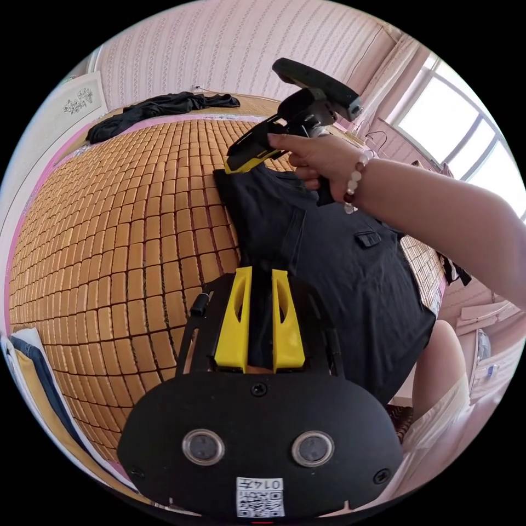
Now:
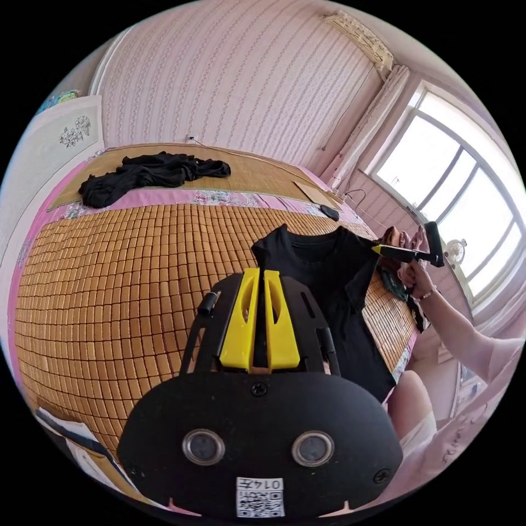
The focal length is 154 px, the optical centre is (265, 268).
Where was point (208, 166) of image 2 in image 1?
[216, 99]
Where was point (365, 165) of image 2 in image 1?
[386, 115]
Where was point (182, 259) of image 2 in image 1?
[184, 148]
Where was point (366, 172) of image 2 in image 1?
[387, 121]
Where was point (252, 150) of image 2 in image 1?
[263, 94]
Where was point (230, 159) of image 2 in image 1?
[239, 97]
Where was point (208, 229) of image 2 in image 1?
[215, 132]
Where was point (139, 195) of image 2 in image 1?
[146, 123]
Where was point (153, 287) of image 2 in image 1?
[149, 168]
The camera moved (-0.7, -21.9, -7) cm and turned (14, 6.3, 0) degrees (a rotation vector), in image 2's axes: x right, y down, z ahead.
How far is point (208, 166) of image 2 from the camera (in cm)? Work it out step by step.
Match in image 1: (216, 99)
Lens distortion: too large to triangulate
Depth ≈ 82.4 cm
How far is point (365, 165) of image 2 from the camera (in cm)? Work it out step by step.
Match in image 1: (386, 115)
Lens distortion: too large to triangulate
Depth ≈ 168.9 cm
